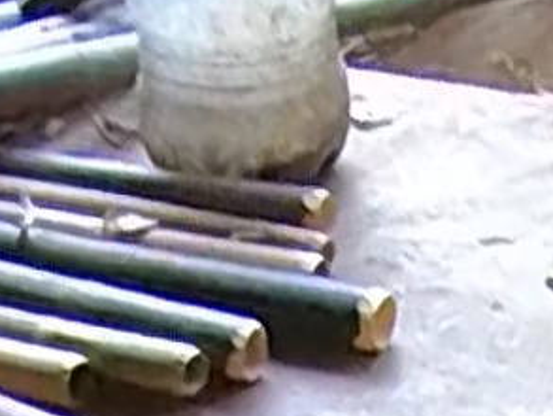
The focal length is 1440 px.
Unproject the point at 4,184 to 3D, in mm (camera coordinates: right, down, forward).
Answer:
(-283, -24, 1502)

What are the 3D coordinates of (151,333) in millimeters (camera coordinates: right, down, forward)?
(-108, 109, 1250)

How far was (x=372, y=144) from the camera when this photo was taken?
164.9 centimetres

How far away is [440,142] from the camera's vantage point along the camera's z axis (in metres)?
1.647

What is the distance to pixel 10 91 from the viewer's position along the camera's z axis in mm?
1682

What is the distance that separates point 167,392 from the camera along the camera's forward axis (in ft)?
3.966

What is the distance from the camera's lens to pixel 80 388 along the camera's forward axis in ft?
3.965

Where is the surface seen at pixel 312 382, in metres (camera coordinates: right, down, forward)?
(0.031, 0.152, 1.249)

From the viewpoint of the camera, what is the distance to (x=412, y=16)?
7.448ft

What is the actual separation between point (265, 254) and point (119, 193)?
0.198 metres

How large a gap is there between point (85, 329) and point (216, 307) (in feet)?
0.377

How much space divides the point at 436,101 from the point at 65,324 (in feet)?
2.097

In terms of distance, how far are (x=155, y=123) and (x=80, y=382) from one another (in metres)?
0.380

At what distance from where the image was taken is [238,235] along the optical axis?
1.405m

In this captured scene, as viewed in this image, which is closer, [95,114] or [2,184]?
[2,184]

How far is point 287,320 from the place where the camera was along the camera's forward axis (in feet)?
4.152

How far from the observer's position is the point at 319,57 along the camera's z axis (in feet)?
4.867

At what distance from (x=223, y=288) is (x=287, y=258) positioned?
0.094 meters

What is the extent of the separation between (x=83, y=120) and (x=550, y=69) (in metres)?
0.835
